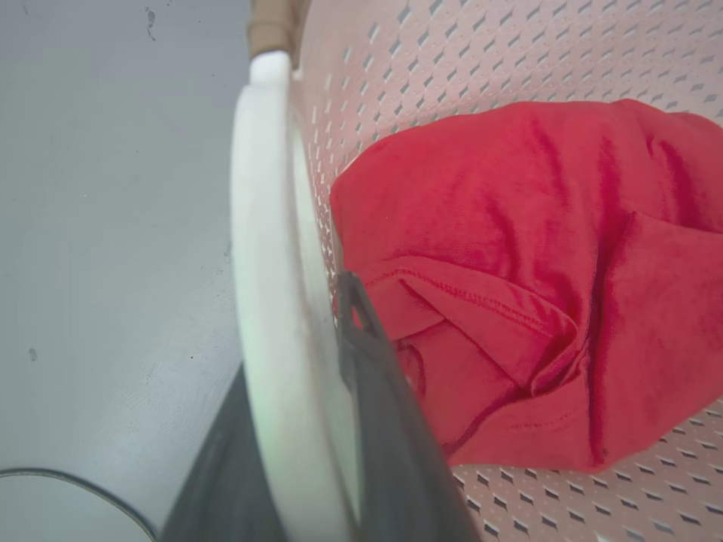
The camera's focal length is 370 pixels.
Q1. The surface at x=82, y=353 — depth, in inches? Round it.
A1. ~11in

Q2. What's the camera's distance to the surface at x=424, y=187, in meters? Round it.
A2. ~0.23m

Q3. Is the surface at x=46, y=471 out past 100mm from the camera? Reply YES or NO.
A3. YES

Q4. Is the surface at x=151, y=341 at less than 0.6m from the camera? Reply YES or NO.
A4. YES

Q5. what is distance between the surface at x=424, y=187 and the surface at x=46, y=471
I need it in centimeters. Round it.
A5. ~36cm

